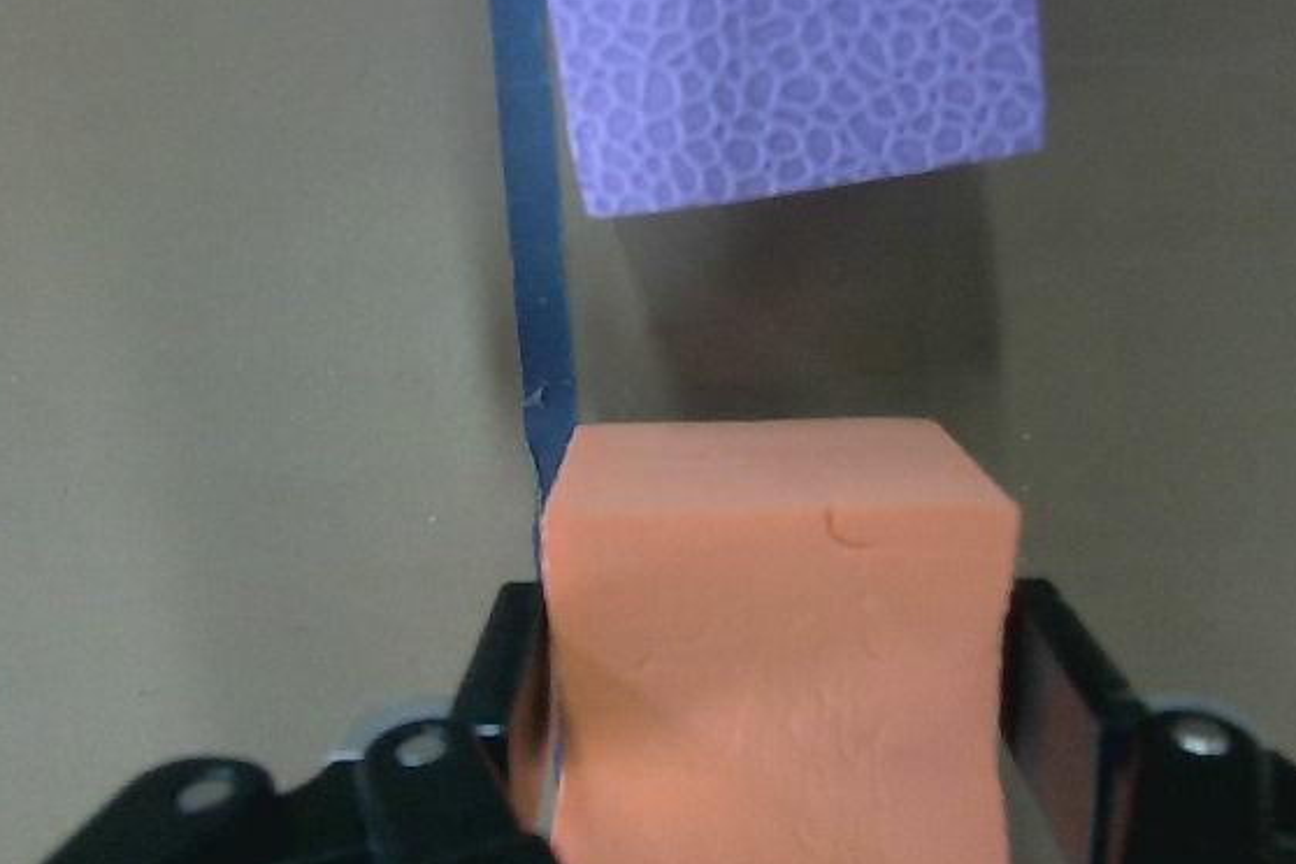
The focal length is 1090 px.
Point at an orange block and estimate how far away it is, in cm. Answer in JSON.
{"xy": [781, 593], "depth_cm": 13.6}
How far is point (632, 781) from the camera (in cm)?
14.1
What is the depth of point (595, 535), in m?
0.134
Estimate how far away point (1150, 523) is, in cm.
21.1
